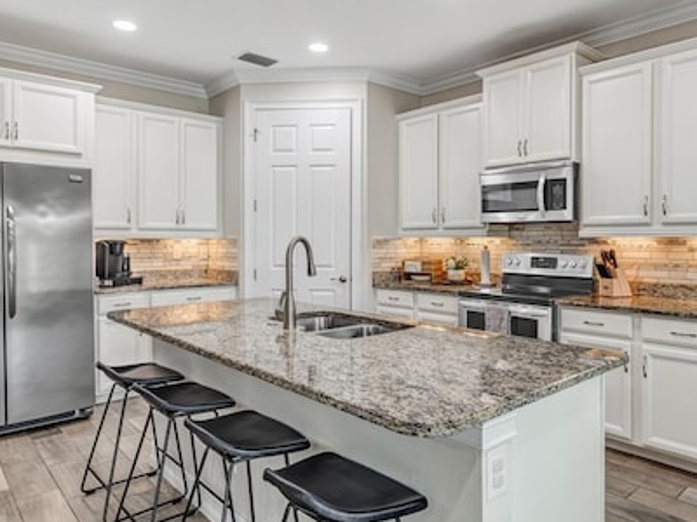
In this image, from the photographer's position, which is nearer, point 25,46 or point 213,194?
point 25,46

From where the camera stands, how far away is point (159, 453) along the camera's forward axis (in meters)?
2.79

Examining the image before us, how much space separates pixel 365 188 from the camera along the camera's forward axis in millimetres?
4713

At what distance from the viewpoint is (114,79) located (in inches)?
189

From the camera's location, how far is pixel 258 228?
487 cm

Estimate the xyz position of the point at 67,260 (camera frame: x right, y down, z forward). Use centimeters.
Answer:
(-190, -2, 389)

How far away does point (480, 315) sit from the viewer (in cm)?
383

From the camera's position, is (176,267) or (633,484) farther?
(176,267)

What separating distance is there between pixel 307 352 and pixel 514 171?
8.28ft

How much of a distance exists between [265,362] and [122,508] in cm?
141

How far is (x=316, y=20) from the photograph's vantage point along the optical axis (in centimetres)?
364

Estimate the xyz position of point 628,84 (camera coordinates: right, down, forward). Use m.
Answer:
(1.73, -1.09, 3.26)

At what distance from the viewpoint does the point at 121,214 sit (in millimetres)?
4652

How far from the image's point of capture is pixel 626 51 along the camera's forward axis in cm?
360

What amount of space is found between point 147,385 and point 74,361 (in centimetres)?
176

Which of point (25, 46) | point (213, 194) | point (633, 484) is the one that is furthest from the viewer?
point (213, 194)

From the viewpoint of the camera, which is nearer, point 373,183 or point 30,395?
point 30,395

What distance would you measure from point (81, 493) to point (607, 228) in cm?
332

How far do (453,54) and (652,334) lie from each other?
2.60 meters

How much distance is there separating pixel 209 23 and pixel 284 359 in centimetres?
279

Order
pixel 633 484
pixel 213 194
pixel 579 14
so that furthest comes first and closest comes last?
pixel 213 194 → pixel 579 14 → pixel 633 484

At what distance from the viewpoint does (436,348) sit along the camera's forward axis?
1.98m

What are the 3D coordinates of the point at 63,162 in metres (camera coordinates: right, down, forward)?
(-1.99, -0.70, 4.00)
